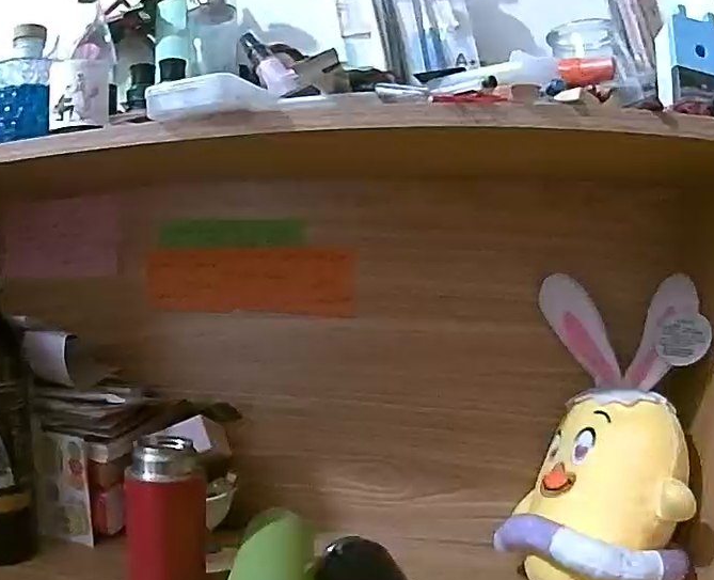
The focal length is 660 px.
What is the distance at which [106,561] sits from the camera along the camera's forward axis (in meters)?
0.52

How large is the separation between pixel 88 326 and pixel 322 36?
0.40 meters

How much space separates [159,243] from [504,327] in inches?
13.79

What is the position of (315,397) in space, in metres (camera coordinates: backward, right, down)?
(-0.638, -0.041, 0.105)

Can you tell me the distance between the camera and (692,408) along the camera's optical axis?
522 mm

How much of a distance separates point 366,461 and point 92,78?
1.404 feet

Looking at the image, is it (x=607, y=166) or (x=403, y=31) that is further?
(x=403, y=31)

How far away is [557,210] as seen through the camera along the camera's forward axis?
60.1cm

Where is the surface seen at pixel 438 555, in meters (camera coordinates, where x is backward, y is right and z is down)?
(-0.587, 0.086, 0.243)

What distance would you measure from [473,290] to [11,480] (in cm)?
45.1

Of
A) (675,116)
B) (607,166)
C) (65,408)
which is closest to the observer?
(675,116)

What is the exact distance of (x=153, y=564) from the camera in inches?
17.21

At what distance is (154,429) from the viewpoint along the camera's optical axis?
0.58 meters

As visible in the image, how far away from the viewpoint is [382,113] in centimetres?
40.0

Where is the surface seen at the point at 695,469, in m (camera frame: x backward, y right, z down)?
(-0.498, 0.299, 0.128)

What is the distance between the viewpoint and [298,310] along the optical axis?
25.13 inches

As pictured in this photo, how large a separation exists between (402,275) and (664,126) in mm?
307

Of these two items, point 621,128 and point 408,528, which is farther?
point 408,528

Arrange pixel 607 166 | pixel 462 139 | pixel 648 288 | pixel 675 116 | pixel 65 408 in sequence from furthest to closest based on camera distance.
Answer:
pixel 648 288 > pixel 65 408 > pixel 607 166 > pixel 462 139 > pixel 675 116

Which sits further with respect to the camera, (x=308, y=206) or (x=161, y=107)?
(x=308, y=206)

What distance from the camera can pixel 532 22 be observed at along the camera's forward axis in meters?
0.62

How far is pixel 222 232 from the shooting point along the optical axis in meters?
0.65

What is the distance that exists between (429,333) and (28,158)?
382 millimetres
